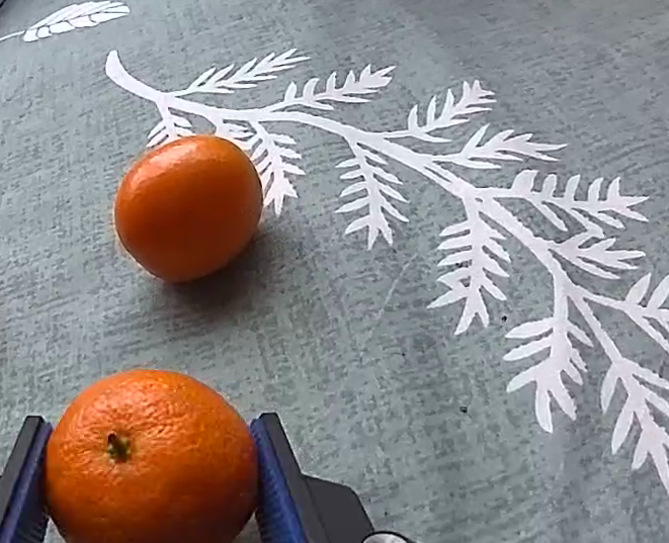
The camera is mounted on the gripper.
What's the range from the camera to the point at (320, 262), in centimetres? About 17 centimetres
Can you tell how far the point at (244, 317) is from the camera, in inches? About 6 inches
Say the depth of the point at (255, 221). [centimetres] About 17 centimetres
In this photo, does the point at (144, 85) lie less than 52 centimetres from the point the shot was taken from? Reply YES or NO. YES
